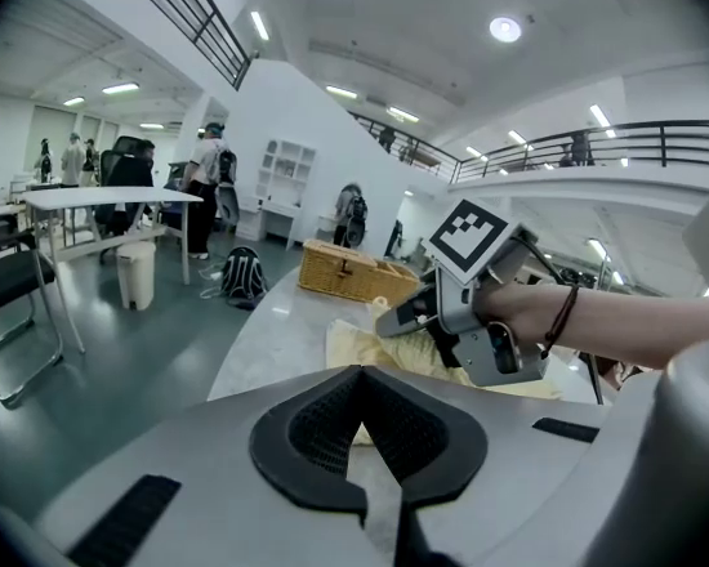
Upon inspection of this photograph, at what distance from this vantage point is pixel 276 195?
3.370 metres

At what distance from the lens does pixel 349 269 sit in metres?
0.448

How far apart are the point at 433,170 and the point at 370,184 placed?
315.0 cm

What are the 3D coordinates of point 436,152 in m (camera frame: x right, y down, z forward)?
(2.736, -4.355, 5.406)

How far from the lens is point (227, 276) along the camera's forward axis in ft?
4.688

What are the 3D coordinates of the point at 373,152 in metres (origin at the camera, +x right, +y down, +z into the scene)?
(0.365, -2.602, 3.388)

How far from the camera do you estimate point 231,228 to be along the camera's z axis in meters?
3.092

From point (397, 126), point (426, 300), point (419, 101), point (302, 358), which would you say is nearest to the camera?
point (426, 300)

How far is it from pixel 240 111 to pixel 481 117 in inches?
251.25

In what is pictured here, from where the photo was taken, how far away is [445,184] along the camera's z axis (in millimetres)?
5140

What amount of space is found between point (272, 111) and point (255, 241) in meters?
2.579

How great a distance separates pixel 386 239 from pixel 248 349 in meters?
4.034

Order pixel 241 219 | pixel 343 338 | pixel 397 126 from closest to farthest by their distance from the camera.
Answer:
pixel 343 338 → pixel 241 219 → pixel 397 126

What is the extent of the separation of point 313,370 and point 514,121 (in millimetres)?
7657

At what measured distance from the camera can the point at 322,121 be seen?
3005 millimetres

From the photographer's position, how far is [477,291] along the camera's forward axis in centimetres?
13.5

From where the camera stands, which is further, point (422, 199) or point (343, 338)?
point (422, 199)

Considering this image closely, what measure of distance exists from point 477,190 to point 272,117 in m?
4.727

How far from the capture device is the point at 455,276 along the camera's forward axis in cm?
14.2

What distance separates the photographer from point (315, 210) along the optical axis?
11.842ft

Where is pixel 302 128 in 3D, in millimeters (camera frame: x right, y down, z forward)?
(-1009, -2927, 2994)

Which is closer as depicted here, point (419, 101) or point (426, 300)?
point (426, 300)

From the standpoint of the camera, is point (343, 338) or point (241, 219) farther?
point (241, 219)
